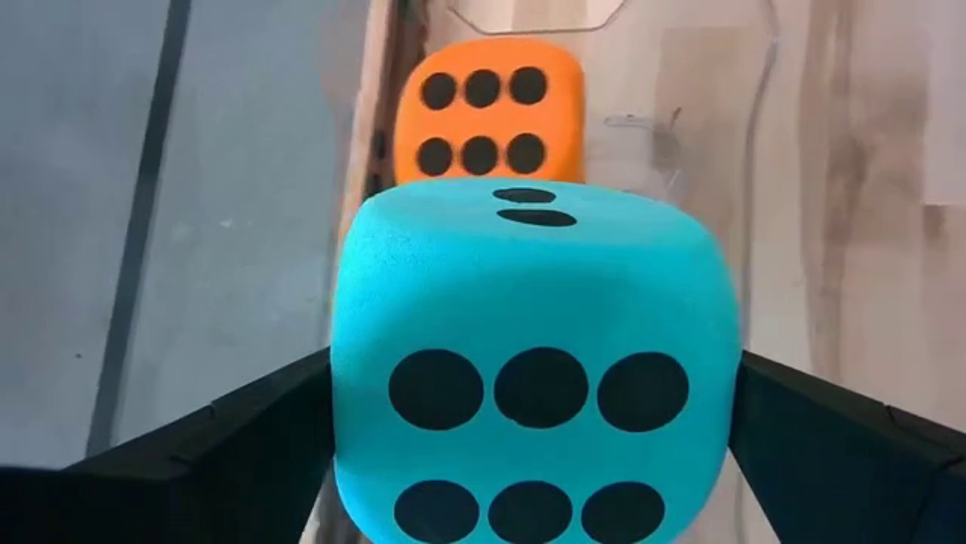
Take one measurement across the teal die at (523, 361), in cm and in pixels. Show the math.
Actual span ≈ 7.3 cm
Edges: (332, 361), (738, 361)
Span in pixels = 738 - 332 = 406 px
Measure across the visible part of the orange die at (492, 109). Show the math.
Actual span ≈ 7.9 cm
Edges: (397, 110), (582, 109)
Span in pixels = √((582 - 397)² + (110 - 109)²) = 185 px
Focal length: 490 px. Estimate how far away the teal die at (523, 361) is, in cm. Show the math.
Depth = focal length · actual span / span in pixels = 490 · 7.3 / 406 = 8.8 cm
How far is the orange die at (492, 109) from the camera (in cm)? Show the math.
Depth = focal length · actual span / span in pixels = 490 · 7.9 / 185 = 20.9 cm
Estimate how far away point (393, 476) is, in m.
0.089
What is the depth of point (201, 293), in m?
1.289
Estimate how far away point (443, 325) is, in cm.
8.3
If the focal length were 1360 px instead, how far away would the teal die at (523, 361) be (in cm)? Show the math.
Depth = focal length · actual span / span in pixels = 1360 · 7.3 / 406 = 24.5 cm
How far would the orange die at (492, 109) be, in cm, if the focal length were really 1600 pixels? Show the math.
Depth = focal length · actual span / span in pixels = 1600 · 7.9 / 185 = 68.3 cm
